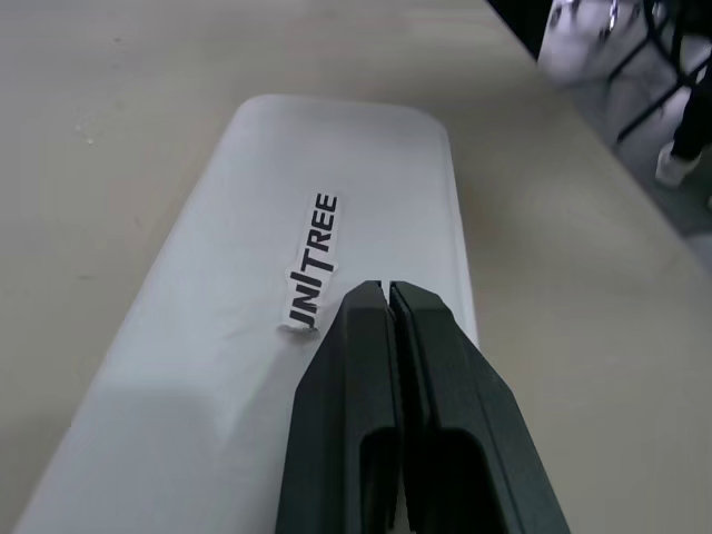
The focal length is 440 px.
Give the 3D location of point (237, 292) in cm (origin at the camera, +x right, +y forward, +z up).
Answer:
(-3.0, 11.1, -0.6)

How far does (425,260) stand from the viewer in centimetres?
12.6

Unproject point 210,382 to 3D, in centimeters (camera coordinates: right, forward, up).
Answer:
(-3.2, 9.6, -2.5)

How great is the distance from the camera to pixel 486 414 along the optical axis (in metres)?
0.06

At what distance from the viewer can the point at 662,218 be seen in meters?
0.19

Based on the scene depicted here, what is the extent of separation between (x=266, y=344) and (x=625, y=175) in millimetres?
201

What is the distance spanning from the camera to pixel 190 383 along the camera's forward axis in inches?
3.77

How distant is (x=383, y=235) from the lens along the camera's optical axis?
0.13 m

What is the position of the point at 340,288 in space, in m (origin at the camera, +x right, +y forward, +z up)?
(-0.004, 0.112, -0.005)

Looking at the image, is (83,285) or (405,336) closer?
(405,336)

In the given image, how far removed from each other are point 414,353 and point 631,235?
158 millimetres

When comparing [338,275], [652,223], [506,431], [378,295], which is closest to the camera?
[506,431]

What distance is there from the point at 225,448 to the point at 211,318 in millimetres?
32

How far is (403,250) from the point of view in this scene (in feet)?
0.41

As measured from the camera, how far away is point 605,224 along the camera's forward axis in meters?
0.19

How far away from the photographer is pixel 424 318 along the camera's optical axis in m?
0.07

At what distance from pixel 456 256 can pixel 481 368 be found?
68 millimetres

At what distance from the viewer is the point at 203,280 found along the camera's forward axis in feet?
0.37

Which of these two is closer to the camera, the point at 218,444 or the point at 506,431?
the point at 506,431

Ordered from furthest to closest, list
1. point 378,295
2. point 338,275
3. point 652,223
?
point 652,223, point 338,275, point 378,295

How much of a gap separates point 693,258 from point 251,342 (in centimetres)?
17.9

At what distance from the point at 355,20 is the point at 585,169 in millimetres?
217

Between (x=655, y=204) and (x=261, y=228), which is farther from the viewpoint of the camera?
(x=655, y=204)
